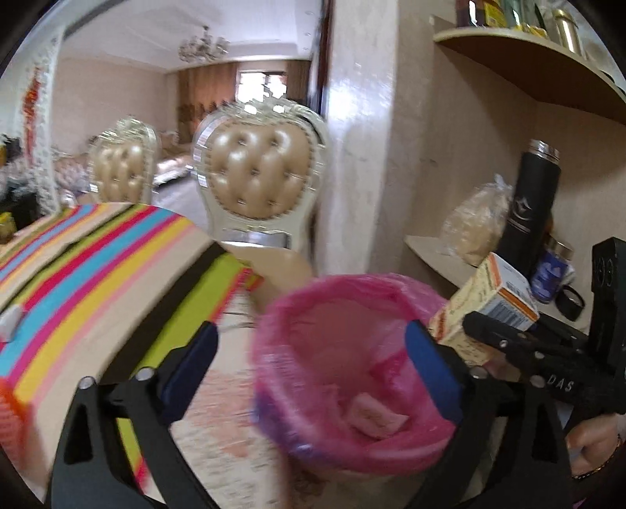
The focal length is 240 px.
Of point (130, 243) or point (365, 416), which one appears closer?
point (365, 416)

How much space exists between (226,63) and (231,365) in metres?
5.77

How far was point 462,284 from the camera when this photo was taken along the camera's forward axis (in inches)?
11.46

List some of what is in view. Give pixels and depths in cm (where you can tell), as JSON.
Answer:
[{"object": "small white scrap", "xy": [10, 321]}, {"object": "carton", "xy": [489, 302], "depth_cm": 13.4}, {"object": "pink bag", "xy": [313, 309], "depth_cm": 27.0}, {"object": "striped cloth", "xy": [117, 251], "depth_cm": 33.8}, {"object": "pale crumpled scrap", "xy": [376, 415], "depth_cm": 24.1}]

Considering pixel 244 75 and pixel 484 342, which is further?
pixel 244 75

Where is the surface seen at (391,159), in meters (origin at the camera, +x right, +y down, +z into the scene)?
(0.128, -0.162, 0.358)

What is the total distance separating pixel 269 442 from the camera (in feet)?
0.45

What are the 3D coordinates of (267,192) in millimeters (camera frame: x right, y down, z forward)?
(-170, -245, 868)

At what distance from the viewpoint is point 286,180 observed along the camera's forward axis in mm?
855

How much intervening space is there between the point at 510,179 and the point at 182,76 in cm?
609.7

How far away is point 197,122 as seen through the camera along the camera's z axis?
169.01 inches

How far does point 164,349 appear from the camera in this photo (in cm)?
19.3

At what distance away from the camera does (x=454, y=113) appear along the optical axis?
291 millimetres

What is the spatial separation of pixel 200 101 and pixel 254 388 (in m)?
5.78

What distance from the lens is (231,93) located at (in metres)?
4.04

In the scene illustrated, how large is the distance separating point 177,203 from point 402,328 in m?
3.43

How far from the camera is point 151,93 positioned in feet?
10.40
